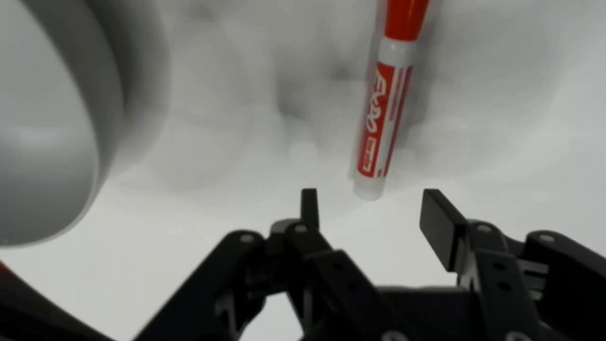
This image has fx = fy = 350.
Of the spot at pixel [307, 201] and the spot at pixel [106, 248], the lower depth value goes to the spot at pixel [307, 201].
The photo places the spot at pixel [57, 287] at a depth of 32.0cm.
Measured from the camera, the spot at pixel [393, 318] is 7.4cm away.
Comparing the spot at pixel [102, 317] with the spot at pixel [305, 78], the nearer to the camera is the spot at pixel [305, 78].
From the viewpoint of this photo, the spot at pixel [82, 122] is 19.3cm away.
